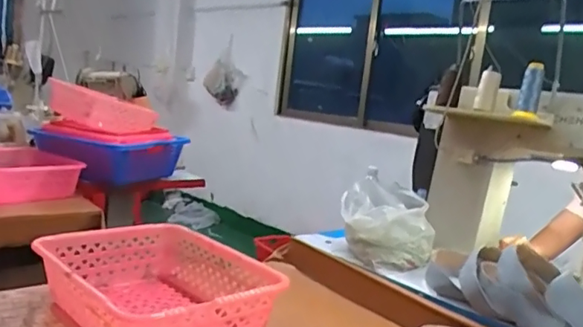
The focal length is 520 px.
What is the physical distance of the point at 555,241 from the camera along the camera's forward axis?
1418 millimetres

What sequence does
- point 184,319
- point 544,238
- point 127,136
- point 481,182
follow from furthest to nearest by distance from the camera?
point 127,136 > point 544,238 > point 481,182 > point 184,319

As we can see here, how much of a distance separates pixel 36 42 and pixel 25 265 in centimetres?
126.3

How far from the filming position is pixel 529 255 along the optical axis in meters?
1.024

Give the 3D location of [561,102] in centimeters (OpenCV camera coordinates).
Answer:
(57.0, -12.8, 110.4)

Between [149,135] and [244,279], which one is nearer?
[244,279]

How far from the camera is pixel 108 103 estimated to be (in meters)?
1.699

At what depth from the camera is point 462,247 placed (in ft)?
4.106

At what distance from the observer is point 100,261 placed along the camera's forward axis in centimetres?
105.3

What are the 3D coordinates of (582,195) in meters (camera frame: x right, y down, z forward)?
(0.622, 0.067, 1.114)

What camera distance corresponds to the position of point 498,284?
0.956 meters

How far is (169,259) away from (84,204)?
56.4cm

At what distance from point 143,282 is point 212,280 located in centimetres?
16.1

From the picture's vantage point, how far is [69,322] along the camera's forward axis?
2.935 ft

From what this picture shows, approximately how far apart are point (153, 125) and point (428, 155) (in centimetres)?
96.9

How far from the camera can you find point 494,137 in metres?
1.196

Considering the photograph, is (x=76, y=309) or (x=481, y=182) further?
(x=481, y=182)

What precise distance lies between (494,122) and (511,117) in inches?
1.81

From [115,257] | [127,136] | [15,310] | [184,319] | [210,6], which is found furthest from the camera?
[210,6]

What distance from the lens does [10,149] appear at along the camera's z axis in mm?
1792

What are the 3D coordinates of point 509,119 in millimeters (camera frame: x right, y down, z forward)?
(477, -97, 1139)

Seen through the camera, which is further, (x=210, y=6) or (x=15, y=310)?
(x=210, y=6)

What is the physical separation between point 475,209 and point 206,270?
0.643 m
